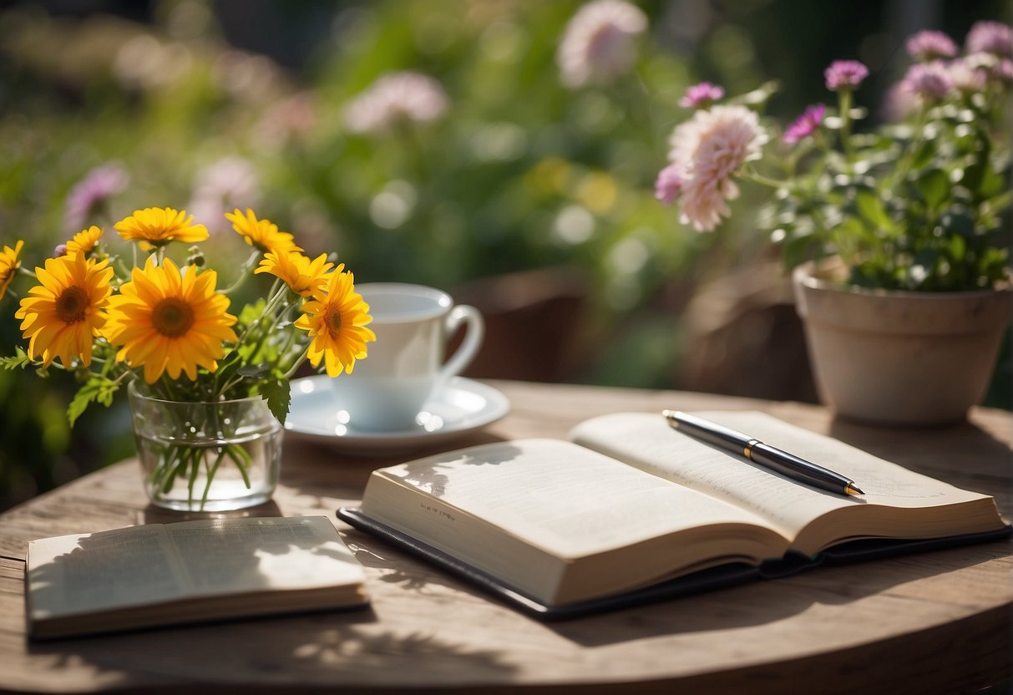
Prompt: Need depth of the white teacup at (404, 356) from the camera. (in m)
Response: 0.876 m.

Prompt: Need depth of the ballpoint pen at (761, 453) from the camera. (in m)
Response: 0.779 m.

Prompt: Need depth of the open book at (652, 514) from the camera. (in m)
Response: 0.706 m.

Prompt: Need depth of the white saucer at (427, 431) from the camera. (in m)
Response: 0.888 m.

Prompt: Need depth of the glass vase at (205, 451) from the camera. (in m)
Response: 0.782 m.

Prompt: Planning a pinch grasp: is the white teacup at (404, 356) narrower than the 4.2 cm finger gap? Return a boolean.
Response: False

